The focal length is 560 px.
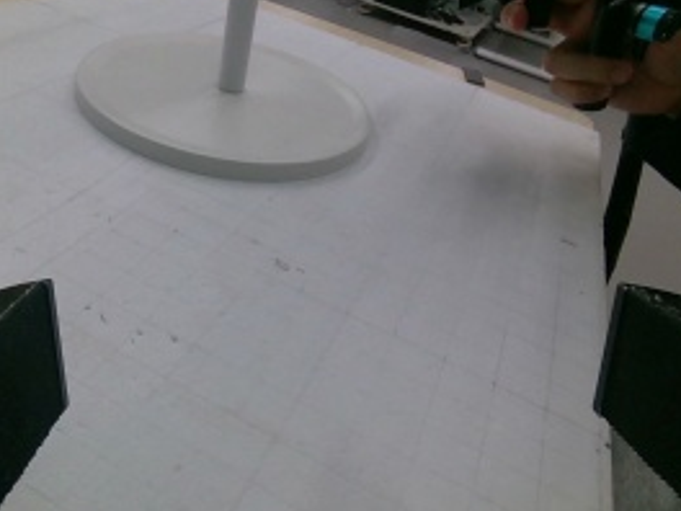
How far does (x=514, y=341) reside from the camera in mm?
283

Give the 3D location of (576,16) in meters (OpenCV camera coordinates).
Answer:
(0.152, -0.156, 0.390)

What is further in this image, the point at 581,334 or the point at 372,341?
the point at 581,334

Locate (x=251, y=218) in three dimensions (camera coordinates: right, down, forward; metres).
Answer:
(-0.049, -0.020, 0.303)

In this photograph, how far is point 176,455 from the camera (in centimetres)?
18.3

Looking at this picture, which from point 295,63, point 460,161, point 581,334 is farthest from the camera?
point 295,63

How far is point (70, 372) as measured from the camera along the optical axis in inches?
7.66

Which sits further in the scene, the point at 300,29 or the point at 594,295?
the point at 300,29

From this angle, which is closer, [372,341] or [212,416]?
[212,416]

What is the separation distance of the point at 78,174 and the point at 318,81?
22.6cm

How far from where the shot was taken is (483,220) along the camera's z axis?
0.371 m

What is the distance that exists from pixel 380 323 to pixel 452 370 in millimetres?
38

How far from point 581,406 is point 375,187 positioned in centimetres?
17.6

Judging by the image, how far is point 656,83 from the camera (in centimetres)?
41.8

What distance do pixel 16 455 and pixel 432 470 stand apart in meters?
0.165

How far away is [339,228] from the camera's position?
319 millimetres

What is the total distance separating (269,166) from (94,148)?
0.103m

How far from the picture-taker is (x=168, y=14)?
1.718ft

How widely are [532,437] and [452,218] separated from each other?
0.521ft

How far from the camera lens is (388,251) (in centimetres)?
31.4

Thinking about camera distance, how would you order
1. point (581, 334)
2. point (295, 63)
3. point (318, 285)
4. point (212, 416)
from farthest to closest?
point (295, 63) > point (581, 334) > point (318, 285) > point (212, 416)

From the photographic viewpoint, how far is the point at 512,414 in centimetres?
24.4

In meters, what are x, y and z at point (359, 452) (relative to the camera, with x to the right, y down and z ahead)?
(0.007, 0.073, 0.206)
